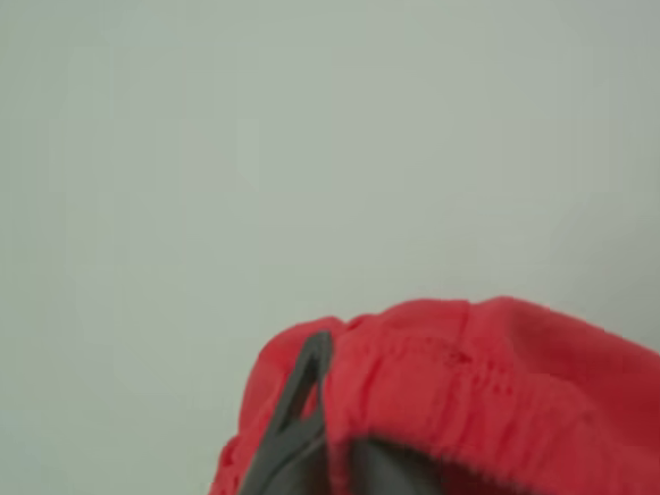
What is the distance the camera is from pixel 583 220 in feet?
1.403

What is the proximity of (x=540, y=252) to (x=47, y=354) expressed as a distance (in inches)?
17.81

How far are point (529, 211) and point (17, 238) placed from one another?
435mm

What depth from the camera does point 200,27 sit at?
0.434 meters

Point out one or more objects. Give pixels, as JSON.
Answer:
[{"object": "waistband", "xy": [570, 447]}]

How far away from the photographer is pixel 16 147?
47.3 centimetres

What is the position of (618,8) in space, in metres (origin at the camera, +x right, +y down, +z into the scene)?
(0.196, -0.162, 0.397)

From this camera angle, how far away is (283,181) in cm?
45.2

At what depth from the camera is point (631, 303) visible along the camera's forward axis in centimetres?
43.4

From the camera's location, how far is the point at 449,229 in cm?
44.3

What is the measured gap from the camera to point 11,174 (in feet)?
1.573

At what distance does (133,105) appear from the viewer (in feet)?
1.489

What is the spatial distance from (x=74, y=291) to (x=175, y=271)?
0.100m

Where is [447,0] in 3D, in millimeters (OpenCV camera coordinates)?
(81, -169, 410)

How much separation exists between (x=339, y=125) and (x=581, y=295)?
9.20 inches
